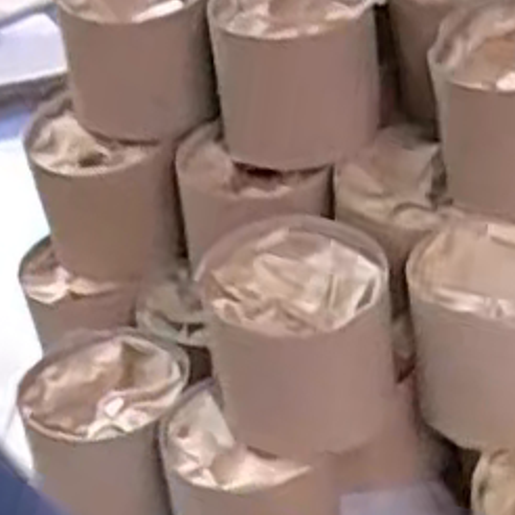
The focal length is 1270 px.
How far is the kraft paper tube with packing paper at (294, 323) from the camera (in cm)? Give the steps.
Edge pixels: (294, 215), (294, 459)
Real span ≈ 12.7 cm
Apparent span = 459 - 215 = 244 px
Depth = focal length × real span / apparent span = 1270 × 12.7 / 244 = 66.1 cm
